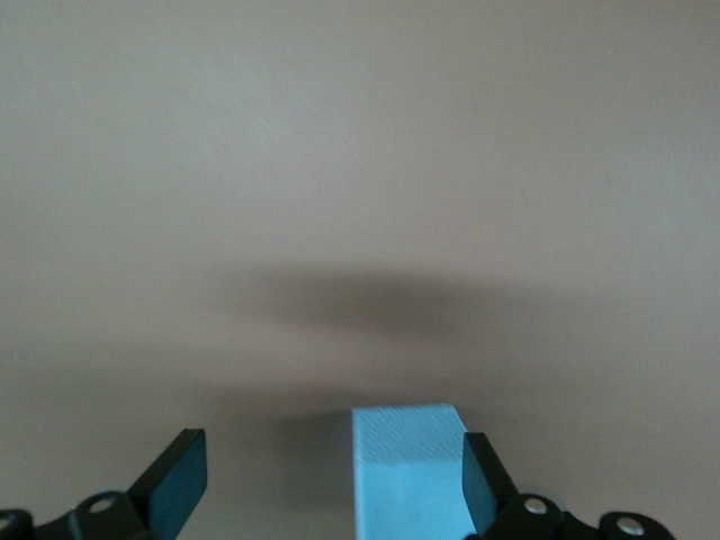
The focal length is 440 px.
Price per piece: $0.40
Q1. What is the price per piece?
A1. $0.40

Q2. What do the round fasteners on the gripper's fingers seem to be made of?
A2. Shiny metal

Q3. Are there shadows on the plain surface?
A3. Yes, soft dark ones

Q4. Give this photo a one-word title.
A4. Gripping

Q5. How much is the distance from the sky-blue block at (407,473) to the spot at (639,92)? Tell me briefly.
A5. Just about 9.0 inches.

Q6. Estimate the camera's range to the spot at (334,386). Tell me briefly.
A6. Somewhere near 10.0 inches.

Q7. Check if the spot at (639,92) is closer to camera than the sky-blue block at (407,473). Answer yes or no.
A7. no

